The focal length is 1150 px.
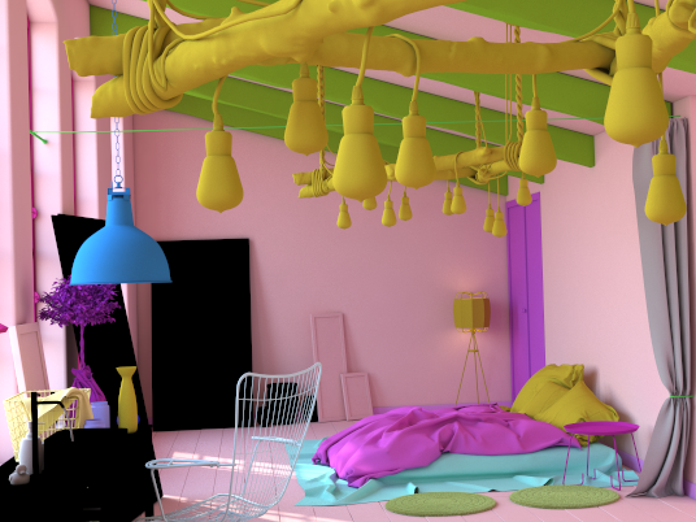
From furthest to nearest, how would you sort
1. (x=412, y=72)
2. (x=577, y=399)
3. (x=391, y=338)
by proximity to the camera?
1. (x=391, y=338)
2. (x=577, y=399)
3. (x=412, y=72)

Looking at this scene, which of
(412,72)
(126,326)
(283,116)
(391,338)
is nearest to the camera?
(412,72)

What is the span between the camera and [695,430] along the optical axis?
8.25 meters

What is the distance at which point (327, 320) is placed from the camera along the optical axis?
13.9 metres

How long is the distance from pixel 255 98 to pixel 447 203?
4051 millimetres

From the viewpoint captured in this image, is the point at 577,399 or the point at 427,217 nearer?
the point at 577,399

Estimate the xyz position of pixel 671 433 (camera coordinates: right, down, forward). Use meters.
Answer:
(2.40, 1.27, 8.41)

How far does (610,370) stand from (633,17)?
8.70 meters

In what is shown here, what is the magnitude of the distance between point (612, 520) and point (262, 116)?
7553mm

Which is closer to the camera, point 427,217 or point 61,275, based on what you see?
point 61,275

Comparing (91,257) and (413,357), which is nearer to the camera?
(91,257)

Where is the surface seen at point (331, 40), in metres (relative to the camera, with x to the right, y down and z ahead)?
(-0.04, -0.52, 2.72)

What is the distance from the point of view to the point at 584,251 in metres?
10.9

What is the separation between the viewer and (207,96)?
12.0m

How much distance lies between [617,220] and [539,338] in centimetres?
313

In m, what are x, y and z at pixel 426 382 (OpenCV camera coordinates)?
(0.96, 1.48, 14.05)

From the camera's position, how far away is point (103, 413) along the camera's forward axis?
676cm

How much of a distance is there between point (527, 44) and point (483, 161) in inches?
173

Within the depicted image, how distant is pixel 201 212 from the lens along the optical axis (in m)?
13.8

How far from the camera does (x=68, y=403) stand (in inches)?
239

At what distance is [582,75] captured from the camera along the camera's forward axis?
8381 millimetres

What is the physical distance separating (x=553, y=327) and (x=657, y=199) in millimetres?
9439

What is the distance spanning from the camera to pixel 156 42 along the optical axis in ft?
8.57
